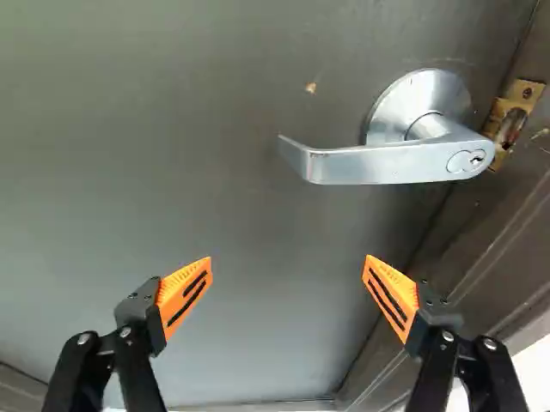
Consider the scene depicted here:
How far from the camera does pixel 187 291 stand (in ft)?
0.48

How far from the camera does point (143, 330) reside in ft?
0.36

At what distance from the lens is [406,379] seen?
1.032 feet

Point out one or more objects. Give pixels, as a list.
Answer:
- lever handle (377, 162)
- brass plate (514, 120)

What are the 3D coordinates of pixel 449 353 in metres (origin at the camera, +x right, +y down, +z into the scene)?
(0.079, 0.065, 0.095)

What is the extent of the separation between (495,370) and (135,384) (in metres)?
0.15

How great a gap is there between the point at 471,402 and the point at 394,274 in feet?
0.24

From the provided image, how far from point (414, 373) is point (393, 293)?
0.28 metres

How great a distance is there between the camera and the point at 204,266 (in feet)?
0.56

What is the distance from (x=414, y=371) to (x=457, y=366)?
10.82 inches

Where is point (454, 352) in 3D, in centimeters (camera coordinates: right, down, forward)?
(8.2, 6.5, 9.5)

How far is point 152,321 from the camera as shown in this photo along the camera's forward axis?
11.3 cm

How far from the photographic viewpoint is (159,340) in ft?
0.38

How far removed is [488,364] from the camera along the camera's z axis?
0.289ft

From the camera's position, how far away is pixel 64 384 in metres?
0.08

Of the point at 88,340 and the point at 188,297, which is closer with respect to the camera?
the point at 88,340
